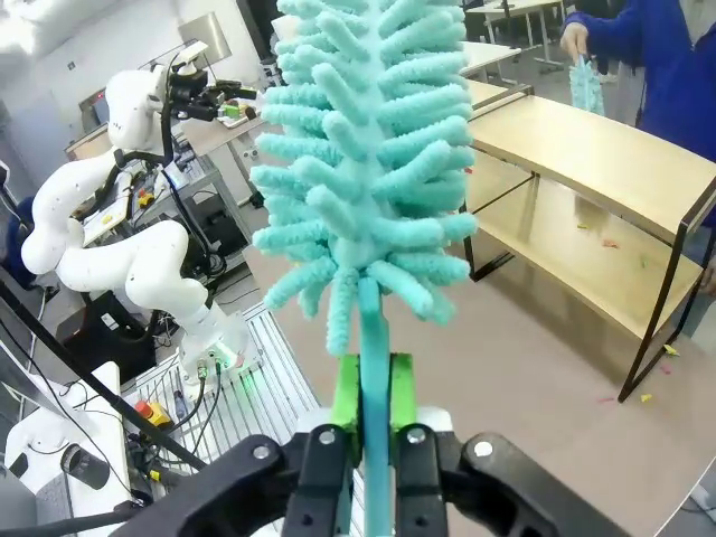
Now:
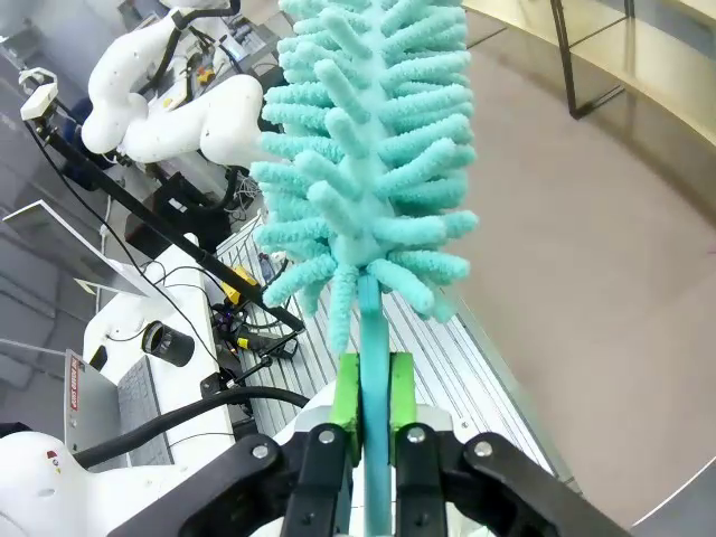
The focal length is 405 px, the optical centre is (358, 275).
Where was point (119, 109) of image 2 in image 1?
[57, 234]
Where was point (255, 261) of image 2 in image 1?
[171, 398]
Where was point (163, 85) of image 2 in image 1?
[106, 200]
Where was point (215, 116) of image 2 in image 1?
[141, 260]
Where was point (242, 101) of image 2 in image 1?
[167, 248]
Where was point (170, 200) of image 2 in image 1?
[101, 316]
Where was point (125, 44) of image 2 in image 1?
[70, 172]
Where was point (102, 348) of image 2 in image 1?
[23, 456]
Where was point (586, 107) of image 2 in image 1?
[485, 269]
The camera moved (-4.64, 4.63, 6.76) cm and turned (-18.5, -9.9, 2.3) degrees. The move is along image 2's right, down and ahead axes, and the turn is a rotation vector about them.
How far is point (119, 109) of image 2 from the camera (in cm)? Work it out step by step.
Same point in image 1: (57, 234)
Lens distortion: too large to triangulate
Depth ≈ 77.1 cm
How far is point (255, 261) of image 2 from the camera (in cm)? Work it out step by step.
Same point in image 1: (171, 398)
Lens distortion: too large to triangulate
Depth ≈ 107.1 cm
